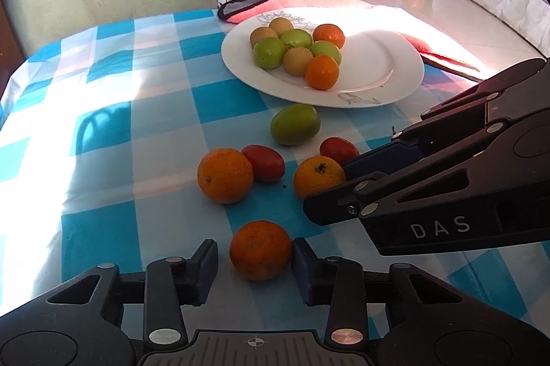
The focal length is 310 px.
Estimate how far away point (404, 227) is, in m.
0.091
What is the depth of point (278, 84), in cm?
25.3
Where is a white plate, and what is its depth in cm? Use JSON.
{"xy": [382, 69], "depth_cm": 27.7}
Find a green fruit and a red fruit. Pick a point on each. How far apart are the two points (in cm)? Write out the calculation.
Green fruit: pixel (296, 123), depth ≈ 20.8 cm
Red fruit: pixel (268, 166), depth ≈ 19.2 cm
Difference in the image plane ≈ 3.6 cm
Depth difference = 20.8 - 19.2 = 1.6 cm
Total distance = sqrt(difference in the image plane^2 + depth difference^2) = sqrt(3.6^2 + 1.6^2) = 3.9 cm
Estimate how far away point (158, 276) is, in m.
0.090
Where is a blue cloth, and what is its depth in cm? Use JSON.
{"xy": [105, 127], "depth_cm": 24.0}
